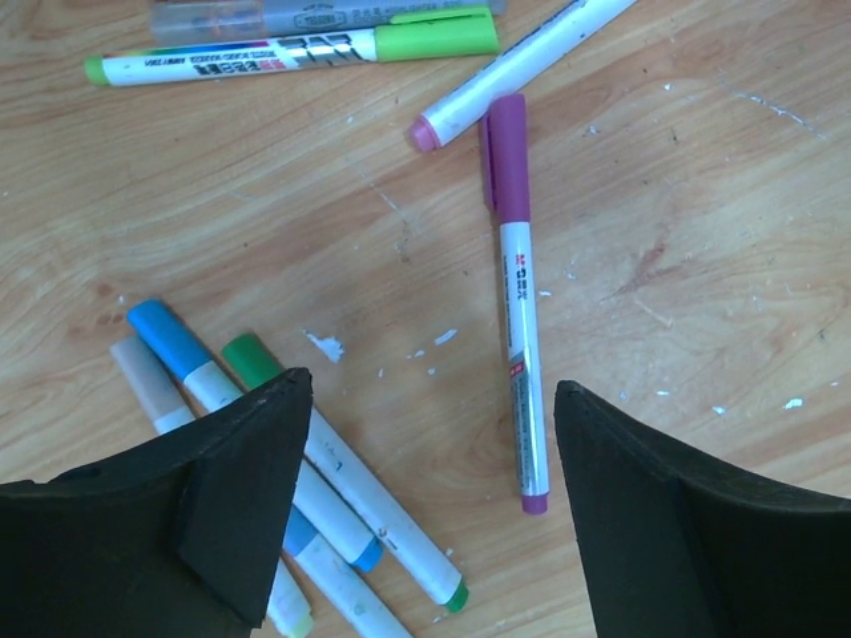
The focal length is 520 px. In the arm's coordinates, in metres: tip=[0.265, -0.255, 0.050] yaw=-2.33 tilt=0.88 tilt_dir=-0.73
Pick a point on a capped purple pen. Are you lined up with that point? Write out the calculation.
Capped purple pen: at (521, 346)
Where the gripper would land if lowered straight down: (436, 376)
Offset right in the image ~ 0.029 m
Offset up in the image ~ 0.012 m
Image right, in the arm's axes = (cos(yaw), sin(yaw)) = (cos(-2.33), sin(-2.33)) = (-0.688, -0.725)
Image up, in the arm's axes = (-sin(yaw), cos(yaw)) = (0.725, -0.688)
Move = offset right * image right + offset up * image up = 0.029 * (-0.688, -0.725) + 0.012 * (0.725, -0.688) = (-0.011, -0.029) m
New position = tip + move = (0.265, -0.255) + (-0.011, -0.029) = (0.254, -0.284) m
Distance to move = sqrt((-0.011)**2 + (-0.029)**2) = 0.031 m
Lined up (within 0.02 m)? 0.031 >= 0.02, so no
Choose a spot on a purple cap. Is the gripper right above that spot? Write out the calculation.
Purple cap: at (505, 152)
Where the gripper would land if lowered straight down: (436, 376)
Offset right in the image ~ 0.022 m
Offset up in the image ~ 0.076 m
Image right, in the arm's axes = (cos(yaw), sin(yaw)) = (cos(-2.33), sin(-2.33)) = (-0.688, -0.725)
Image up, in the arm's axes = (-sin(yaw), cos(yaw)) = (0.725, -0.688)
Move = offset right * image right + offset up * image up = 0.022 * (-0.688, -0.725) + 0.076 * (0.725, -0.688) = (0.040, -0.068) m
New position = tip + move = (0.265, -0.255) + (0.040, -0.068) = (0.305, -0.323) m
Distance to move = sqrt(0.040**2 + (-0.068)**2) = 0.079 m
Lined up (within 0.02 m)? 0.079 >= 0.02, so no
